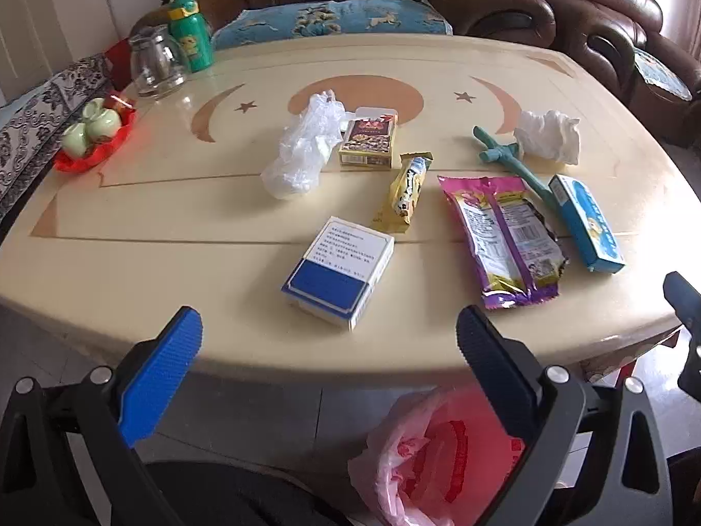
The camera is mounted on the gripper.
Prompt: Would a gripper entering from the right border of the photo reach the crumpled tissue sooner than one entering from the left border?
A: yes B: no
Response: A

Prompt: If air were blown at the teal box at (587,222) from the outside inward toward the photo's middle, which way would the teal box at (587,222) be pushed, left or right?
A: right B: left
Response: B

Prompt: If they were matching objects, which would take up fewer pixels in this wrist-camera shot, the green bottle at (189,32) or the purple snack wrapper at (507,240)?
A: the purple snack wrapper B: the green bottle
Response: B

Prompt: Going from the top of the image toward the bottom, which do you get to later: the green bottle at (189,32) or the yellow candy wrapper at (407,191)?
A: the yellow candy wrapper B: the green bottle
Response: A

